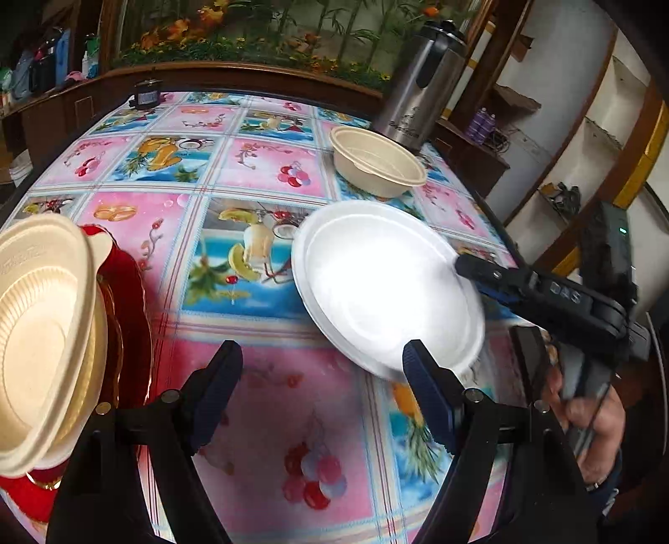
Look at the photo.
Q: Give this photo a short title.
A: Gripper holding a white bowl over a table
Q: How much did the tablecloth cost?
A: Can't tell from the photo
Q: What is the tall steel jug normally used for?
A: Keeping drinks hot or cold
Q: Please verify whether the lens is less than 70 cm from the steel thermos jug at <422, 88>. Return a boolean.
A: True
